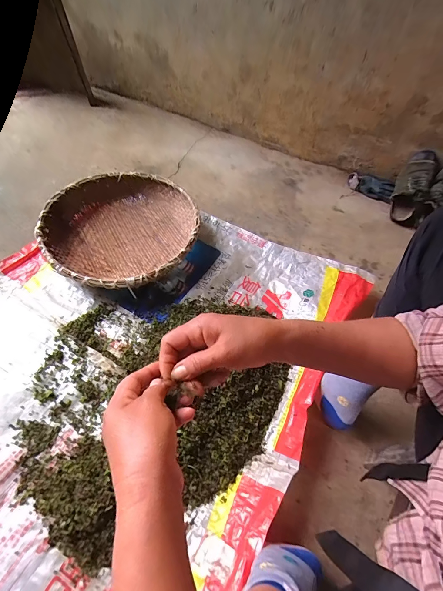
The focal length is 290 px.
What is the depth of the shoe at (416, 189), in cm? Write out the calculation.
Edge pixels: (428, 149), (407, 227)
Real size parallel to the image plane ≈ 28.3 cm
Size in pixels = √((428 - 407)² + (227 - 149)²) = 81 px
Distance from the camera = focal length × real size / size in pixels = 290 × 28.3 / 81 = 101.3 cm
